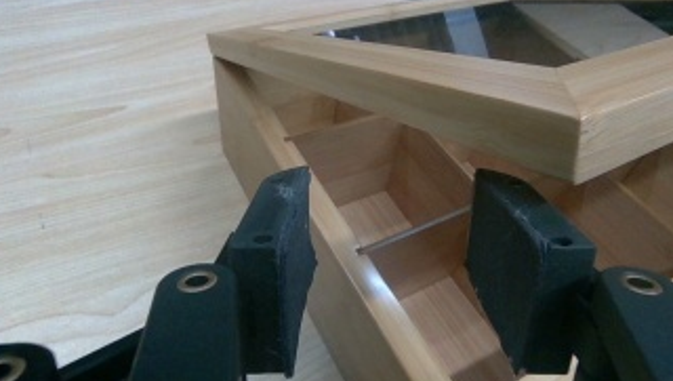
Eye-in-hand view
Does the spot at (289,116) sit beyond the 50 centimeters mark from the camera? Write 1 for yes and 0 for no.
0
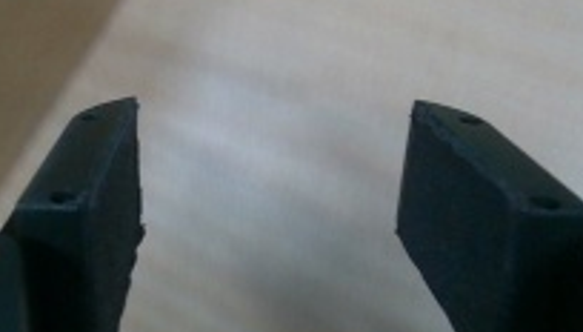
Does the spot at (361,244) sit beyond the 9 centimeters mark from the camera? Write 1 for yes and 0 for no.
1
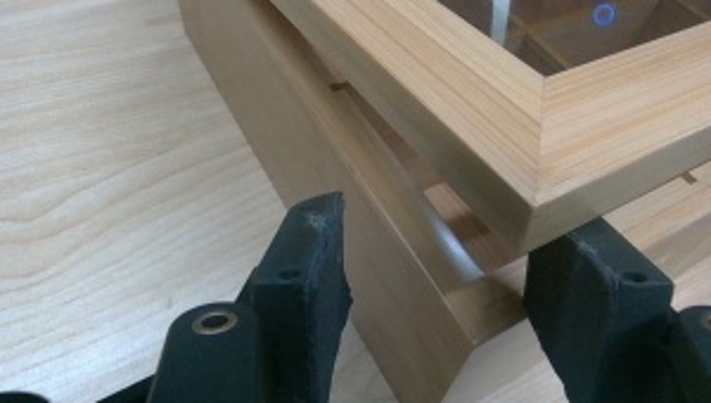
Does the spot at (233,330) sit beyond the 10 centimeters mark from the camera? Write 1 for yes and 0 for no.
0
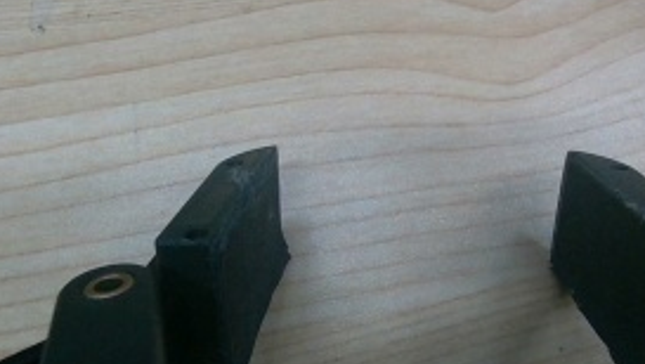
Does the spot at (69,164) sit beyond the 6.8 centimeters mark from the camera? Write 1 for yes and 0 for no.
1
